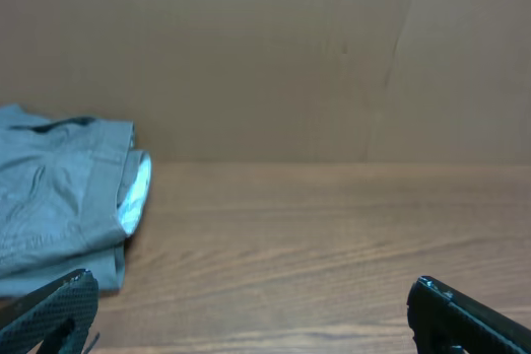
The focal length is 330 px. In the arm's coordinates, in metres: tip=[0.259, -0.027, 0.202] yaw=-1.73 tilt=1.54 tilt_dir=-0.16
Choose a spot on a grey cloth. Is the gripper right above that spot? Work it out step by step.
Grey cloth: pixel (32, 175)
Spot straight below the gripper: below the image
Error right in the image: about -0.277 m
Error up in the image: about 0.304 m
Image right, in the arm's axes = (cos(yaw), sin(yaw)) = (cos(-1.73), sin(-1.73)) = (-0.159, -0.987)
Image up, in the arm's axes = (-sin(yaw), cos(yaw)) = (0.987, -0.159)
Move = error right * image right + error up * image up = -0.277 * (-0.159, -0.987) + 0.304 * (0.987, -0.159) = (0.344, 0.225) m
Goal = tip + move = (0.259, -0.027) + (0.344, 0.225) = (0.603, 0.198) m
Length of the move = sqrt(0.344^2 + 0.225^2) = 0.411 m
Lined up (within 0.02 m)? 0.411 >= 0.02, so no
